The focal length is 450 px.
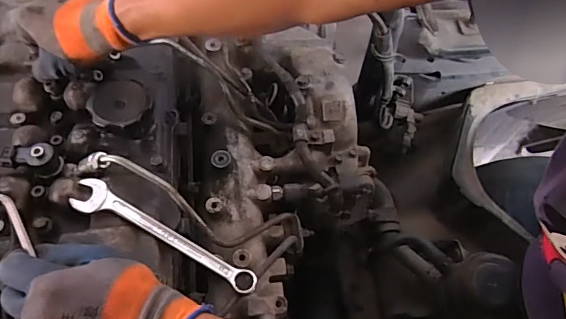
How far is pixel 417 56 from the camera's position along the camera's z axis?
0.678 meters

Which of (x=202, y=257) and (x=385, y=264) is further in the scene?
(x=385, y=264)

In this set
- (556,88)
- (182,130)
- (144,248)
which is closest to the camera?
(144,248)

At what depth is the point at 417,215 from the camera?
0.745m

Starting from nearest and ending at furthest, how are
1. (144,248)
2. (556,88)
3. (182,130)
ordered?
1. (144,248)
2. (182,130)
3. (556,88)

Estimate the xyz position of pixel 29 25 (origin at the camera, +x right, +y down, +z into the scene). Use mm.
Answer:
(-258, -136, 453)

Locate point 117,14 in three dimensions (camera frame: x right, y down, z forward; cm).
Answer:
(-15.6, -13.7, 42.1)

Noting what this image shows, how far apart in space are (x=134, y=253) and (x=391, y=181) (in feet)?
1.626

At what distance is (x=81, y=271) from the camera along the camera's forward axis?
1.111 ft

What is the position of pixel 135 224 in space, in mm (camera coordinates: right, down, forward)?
(-146, 64, 443)

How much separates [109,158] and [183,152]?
0.114 meters

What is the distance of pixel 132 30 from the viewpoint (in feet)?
1.409

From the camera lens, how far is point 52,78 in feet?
1.583

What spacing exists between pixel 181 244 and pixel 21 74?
0.298 meters

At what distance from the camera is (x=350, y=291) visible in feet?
2.482

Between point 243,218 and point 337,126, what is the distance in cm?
17.3

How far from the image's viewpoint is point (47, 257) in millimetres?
365

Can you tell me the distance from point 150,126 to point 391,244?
36.9 centimetres

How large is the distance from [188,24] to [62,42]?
150mm

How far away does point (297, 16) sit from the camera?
0.363 metres

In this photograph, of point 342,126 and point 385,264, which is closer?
point 342,126

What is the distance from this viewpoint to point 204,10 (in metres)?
0.378

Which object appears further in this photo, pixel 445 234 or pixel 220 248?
pixel 445 234
